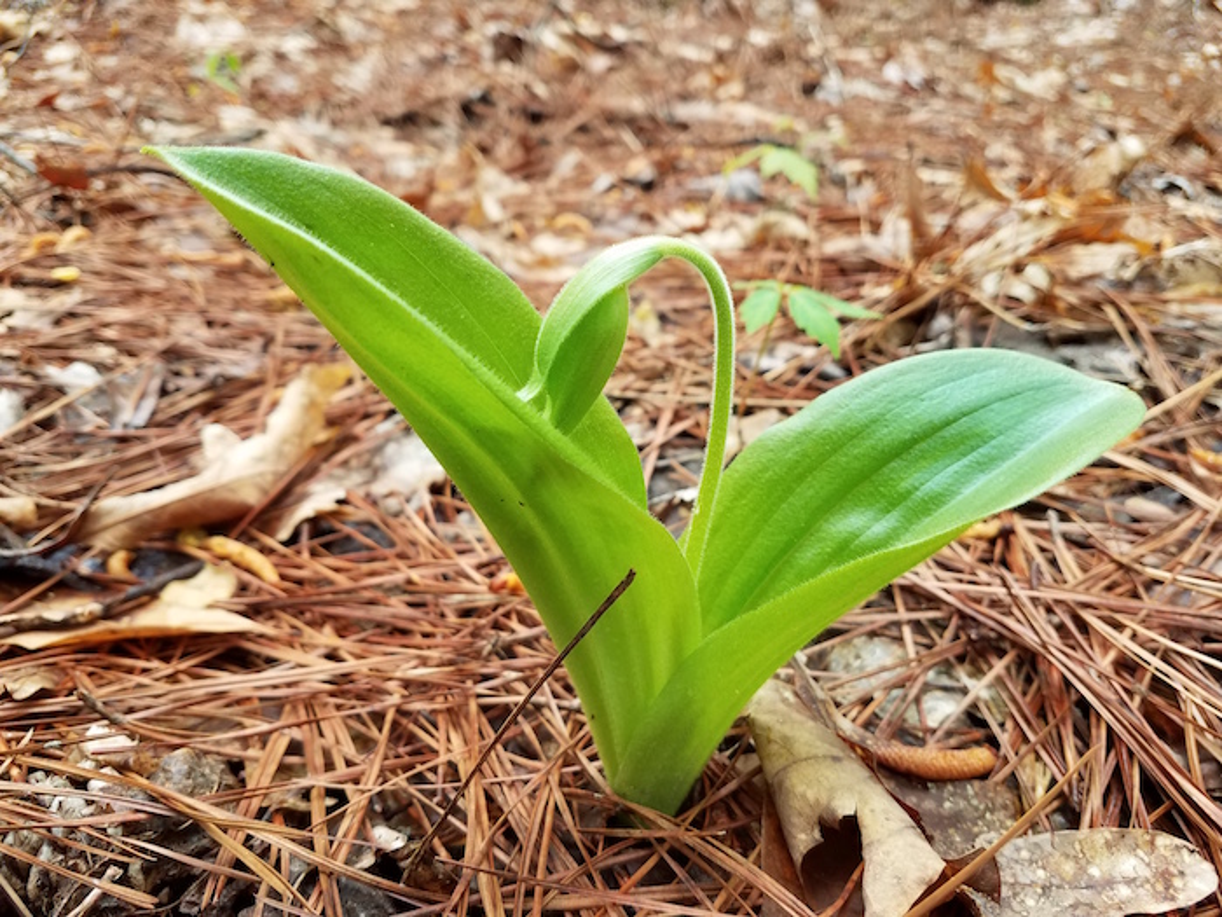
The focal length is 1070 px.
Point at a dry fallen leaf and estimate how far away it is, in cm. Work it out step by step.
Pixel: (224, 468)
Opposite edges: (102, 545), (346, 378)
Size in pixels = sqrt((346 - 102)**2 + (545 - 378)**2) = 296 px
Real size ~ 7.0 cm
Depth = focal length * real size / size in pixels = 1070 * 7.0 / 296 = 25.3 cm
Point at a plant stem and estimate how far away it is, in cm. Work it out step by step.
Pixel: (718, 393)
Opposite edges: (693, 575), (711, 257)
Size in pixels = sqrt((711 - 693)**2 + (575 - 257)**2) = 319 px
Real size ~ 4.8 cm
Depth = focal length * real size / size in pixels = 1070 * 4.8 / 319 = 16.1 cm
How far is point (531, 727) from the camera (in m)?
0.203
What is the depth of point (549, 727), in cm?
20.3
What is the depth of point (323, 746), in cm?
19.8
